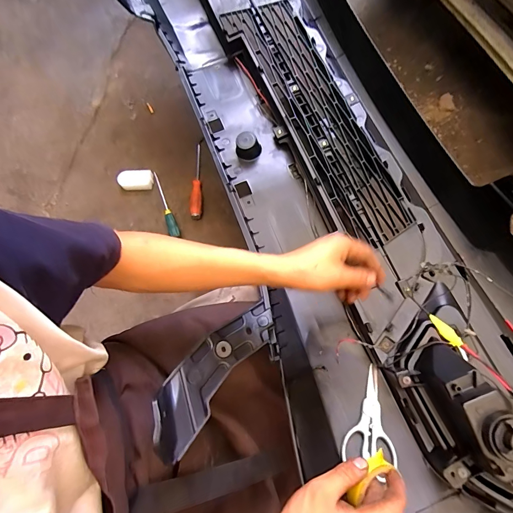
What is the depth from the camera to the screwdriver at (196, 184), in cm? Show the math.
Edge pixels: (197, 143), (197, 219)
Real size across the line of sight ≈ 23.2 cm
Apparent size = 219 - 143 = 76 px
Focal length ≈ 330 px
Depth = focal length * real size / apparent size = 330 * 23.2 / 76 = 100.7 cm
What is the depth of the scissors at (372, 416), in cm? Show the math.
Edge pixels: (376, 365), (362, 458)
Real size across the line of sight ≈ 13.8 cm
Apparent size = sqrt((376 - 362)^2 + (458 - 365)^2) = 94 px
Depth = focal length * real size / apparent size = 330 * 13.8 / 94 = 48.4 cm
